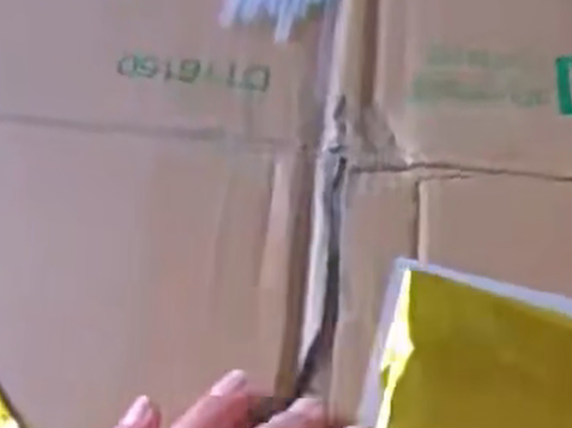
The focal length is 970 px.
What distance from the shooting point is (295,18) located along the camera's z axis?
43.0cm

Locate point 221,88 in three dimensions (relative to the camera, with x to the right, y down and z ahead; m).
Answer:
(-0.027, -0.053, 0.407)

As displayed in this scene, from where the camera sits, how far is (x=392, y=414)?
1.033ft

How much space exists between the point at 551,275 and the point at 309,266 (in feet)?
0.302

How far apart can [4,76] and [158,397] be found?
16.0 cm

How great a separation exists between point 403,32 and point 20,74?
6.49 inches

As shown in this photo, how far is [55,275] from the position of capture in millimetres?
356

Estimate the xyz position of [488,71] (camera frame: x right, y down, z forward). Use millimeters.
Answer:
(88, -62, 416)

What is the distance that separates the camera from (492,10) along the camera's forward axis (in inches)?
17.28

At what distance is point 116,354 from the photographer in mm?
340

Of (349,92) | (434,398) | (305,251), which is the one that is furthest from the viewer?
(349,92)

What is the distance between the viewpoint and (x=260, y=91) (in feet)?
1.333

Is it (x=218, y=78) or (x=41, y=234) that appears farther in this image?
(x=218, y=78)

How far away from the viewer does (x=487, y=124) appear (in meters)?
0.397

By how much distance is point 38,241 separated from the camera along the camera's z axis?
363 mm

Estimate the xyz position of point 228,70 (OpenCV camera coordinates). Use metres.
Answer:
(-0.024, -0.061, 0.412)

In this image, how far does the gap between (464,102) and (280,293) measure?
0.392 ft

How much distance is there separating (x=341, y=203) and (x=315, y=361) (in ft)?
0.219

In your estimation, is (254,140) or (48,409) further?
(254,140)

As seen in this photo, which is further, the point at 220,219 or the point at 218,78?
the point at 218,78

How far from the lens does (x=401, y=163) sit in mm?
383

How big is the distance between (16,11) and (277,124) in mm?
130

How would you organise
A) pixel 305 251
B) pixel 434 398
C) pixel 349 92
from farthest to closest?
pixel 349 92
pixel 305 251
pixel 434 398
